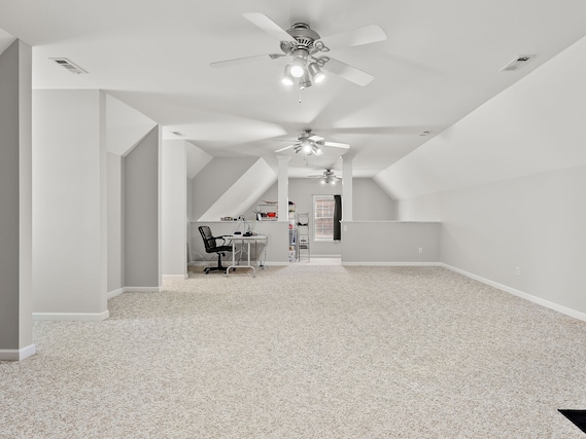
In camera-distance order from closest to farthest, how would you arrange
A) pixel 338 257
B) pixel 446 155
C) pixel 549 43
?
pixel 549 43 → pixel 446 155 → pixel 338 257

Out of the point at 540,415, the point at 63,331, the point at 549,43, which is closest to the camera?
the point at 540,415

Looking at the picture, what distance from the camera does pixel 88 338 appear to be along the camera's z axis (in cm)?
351

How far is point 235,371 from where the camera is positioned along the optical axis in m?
2.66

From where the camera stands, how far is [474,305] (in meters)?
4.55

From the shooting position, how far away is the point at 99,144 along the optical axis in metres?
4.07

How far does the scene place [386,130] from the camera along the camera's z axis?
6.13 m

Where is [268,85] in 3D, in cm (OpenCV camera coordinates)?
(-27, -148, 414)

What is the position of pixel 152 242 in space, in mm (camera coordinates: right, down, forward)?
(-2050, 333, 5571)

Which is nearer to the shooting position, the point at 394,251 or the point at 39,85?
the point at 39,85

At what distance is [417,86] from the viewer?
4103 mm

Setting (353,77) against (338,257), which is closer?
(353,77)

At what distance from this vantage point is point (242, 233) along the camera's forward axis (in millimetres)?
8042

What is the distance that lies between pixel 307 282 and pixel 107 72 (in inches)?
165

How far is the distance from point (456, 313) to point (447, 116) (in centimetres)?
275

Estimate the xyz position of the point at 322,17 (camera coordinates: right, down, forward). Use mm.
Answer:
(216, -1451, 2688)

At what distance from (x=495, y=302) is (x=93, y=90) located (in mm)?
5392

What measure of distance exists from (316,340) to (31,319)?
7.82 feet

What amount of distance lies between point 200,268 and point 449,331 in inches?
229

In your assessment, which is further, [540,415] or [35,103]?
[35,103]

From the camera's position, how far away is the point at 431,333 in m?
3.47

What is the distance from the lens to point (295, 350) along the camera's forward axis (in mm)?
3085

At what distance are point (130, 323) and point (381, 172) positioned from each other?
28.8 feet
